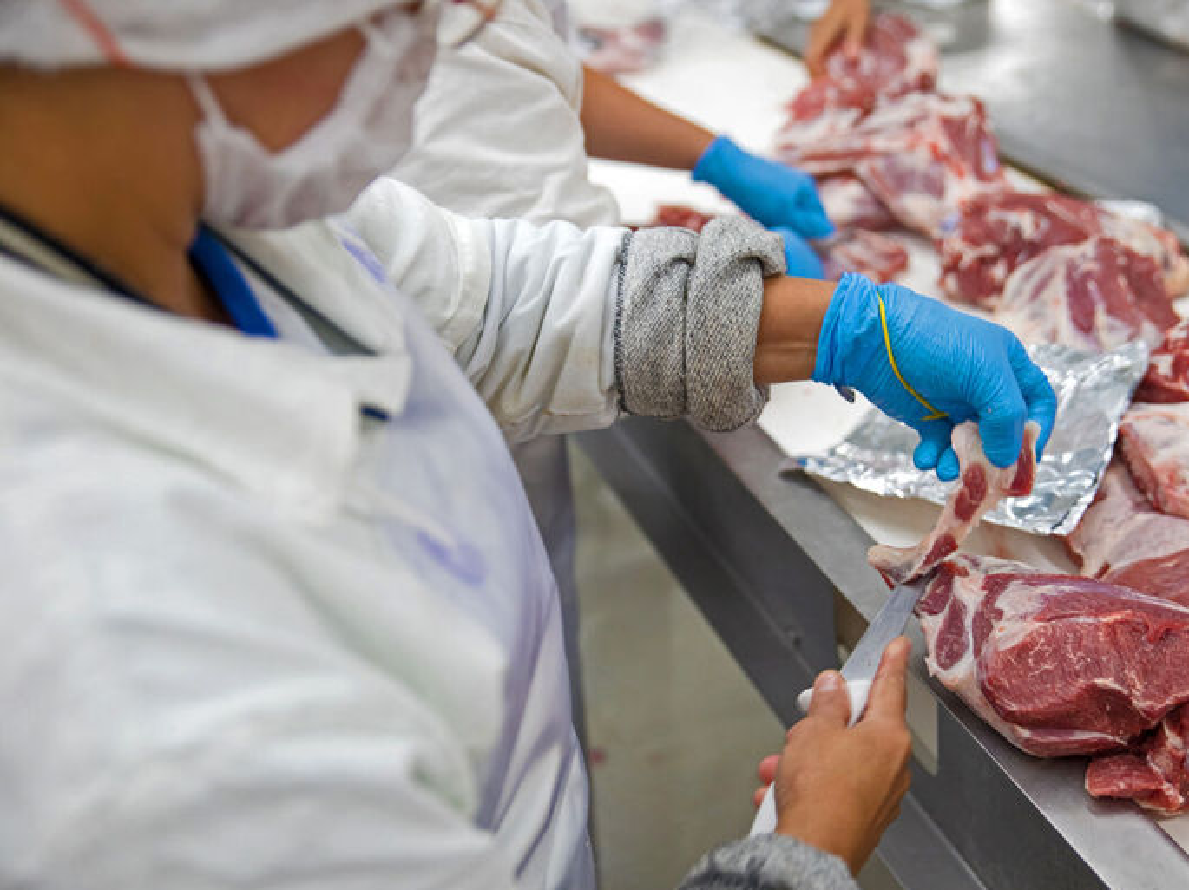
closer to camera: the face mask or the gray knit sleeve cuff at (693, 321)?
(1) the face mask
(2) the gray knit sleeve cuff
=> (1)
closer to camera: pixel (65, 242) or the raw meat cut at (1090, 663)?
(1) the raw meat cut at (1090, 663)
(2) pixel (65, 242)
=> (2)
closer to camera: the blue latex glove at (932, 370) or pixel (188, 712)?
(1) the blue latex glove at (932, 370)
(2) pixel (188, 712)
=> (2)
